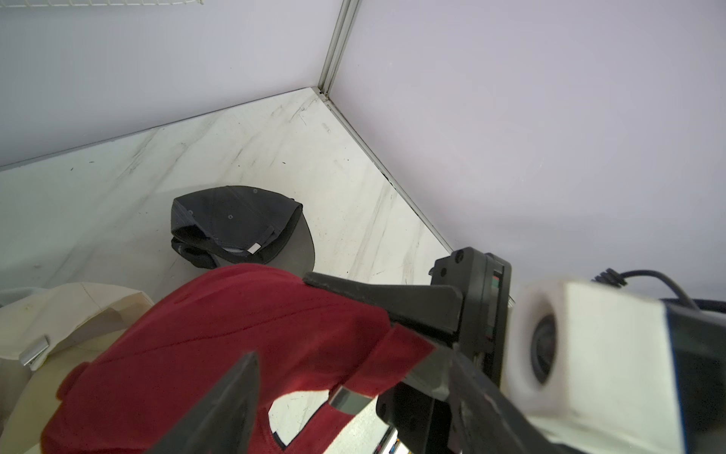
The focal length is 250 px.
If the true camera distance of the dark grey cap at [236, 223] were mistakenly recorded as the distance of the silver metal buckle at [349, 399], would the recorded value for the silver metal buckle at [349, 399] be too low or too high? too high
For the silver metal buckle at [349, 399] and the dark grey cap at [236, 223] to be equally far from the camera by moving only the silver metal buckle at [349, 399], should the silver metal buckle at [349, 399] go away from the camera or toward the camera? away from the camera
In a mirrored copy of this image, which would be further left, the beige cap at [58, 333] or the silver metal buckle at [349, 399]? the silver metal buckle
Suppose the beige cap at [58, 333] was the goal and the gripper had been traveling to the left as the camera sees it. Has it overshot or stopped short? stopped short
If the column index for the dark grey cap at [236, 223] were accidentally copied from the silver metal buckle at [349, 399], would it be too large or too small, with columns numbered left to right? too large
